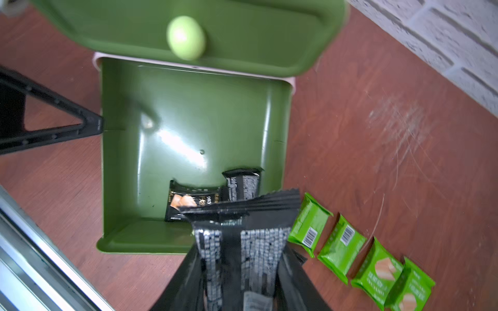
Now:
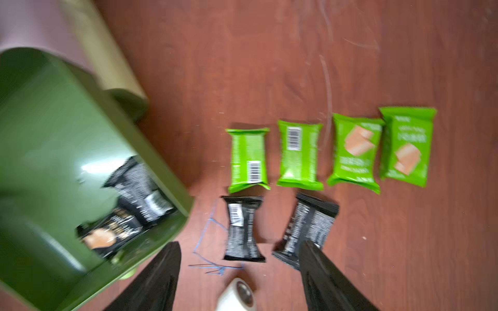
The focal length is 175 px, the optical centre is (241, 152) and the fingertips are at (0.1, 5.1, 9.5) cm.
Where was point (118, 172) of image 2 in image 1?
[239, 170]
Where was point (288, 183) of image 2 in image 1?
[325, 262]
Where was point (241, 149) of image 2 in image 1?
[309, 215]
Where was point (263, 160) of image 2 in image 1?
[319, 234]
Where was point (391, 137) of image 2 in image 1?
[405, 282]
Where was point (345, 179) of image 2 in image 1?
[365, 289]
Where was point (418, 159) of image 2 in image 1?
[413, 309]
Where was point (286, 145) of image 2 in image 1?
[340, 236]
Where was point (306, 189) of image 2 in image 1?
[335, 275]
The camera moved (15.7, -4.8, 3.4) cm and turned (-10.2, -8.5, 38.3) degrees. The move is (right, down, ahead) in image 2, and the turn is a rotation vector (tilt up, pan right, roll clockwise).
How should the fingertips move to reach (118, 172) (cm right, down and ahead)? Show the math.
In image 1: (239, 170)
Lens distortion: small
Without the rotation = (239, 170) rotated by (10.2, 8.5, -38.3) degrees = (265, 130)
Shift in x = 265 - 118 = 147 px
Pixels from centre = 265 - 241 = 24 px
Depth = (focal length × move right - pixels from centre × move ahead) / shift = (175 × 15.7 - 24 × 3.4) / 147 = (2747.5 - 81.6) / 147 = 2665.9 / 147 = 18.1 cm
Right of the camera ≈ -12.7 cm
Down from the camera ≈ 1.9 cm
Offset = (right, down, depth) - fingertips = (-12.7, 1.9, 18.1) - (0.1, 5.1, 9.5) = (-12.8, -3.2, 8.6) cm
Between the fingers? no
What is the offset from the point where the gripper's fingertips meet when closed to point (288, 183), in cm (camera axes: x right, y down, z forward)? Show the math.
In image 1: (325, 262)
Lens distortion: small
Without the rotation = (325, 262) rotated by (10.2, 8.5, -38.3) degrees = (396, 149)
Shift in x = 396 - 288 = 108 px
Pixels from centre = 396 - 241 = 155 px
Depth = (focal length × move right - pixels from centre × move ahead) / shift = (175 × 15.7 - 155 × 3.4) / 108 = (2747.5 - 527) / 108 = 2220.5 / 108 = 20.6 cm
Right of the camera ≈ 5.6 cm
Down from the camera ≈ 3.3 cm
Offset = (right, down, depth) - fingertips = (5.6, 3.3, 20.6) - (0.1, 5.1, 9.5) = (5.5, -1.8, 11.1) cm
Between the fingers? no
